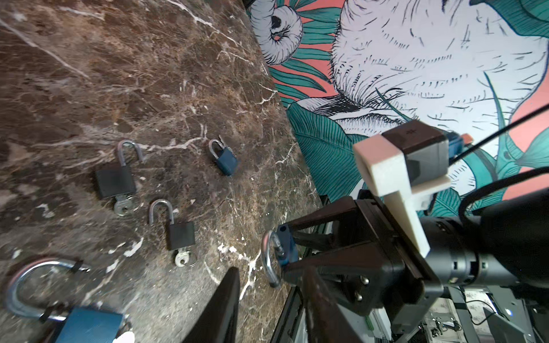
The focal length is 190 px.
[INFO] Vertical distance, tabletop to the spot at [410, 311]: 22.5 cm.
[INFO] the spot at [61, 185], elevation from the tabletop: 0.0 cm.
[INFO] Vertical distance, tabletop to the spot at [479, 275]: 27.5 cm.
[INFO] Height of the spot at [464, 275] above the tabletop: 26.6 cm.
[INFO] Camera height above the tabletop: 24.3 cm.
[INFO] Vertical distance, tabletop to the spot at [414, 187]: 25.1 cm.
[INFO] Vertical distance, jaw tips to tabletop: 17.9 cm.
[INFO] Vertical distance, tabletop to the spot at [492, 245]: 28.7 cm.
